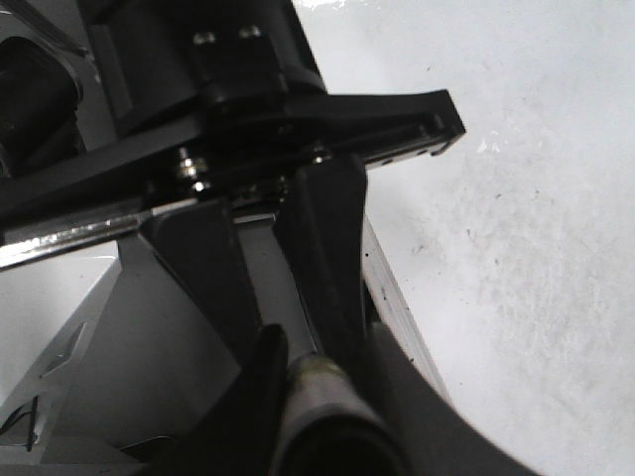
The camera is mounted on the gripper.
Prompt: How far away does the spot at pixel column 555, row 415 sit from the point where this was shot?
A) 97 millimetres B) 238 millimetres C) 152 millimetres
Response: B

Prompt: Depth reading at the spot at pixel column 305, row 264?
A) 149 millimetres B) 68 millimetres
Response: A

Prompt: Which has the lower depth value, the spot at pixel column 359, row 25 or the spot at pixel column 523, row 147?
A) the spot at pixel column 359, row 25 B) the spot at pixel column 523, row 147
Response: B

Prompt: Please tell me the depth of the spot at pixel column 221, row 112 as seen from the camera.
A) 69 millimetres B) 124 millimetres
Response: B

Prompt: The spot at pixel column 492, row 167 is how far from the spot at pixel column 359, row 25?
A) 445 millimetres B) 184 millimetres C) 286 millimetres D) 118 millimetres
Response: B

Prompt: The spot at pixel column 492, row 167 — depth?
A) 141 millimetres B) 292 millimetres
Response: B

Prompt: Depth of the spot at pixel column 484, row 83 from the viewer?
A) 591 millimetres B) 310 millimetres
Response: B

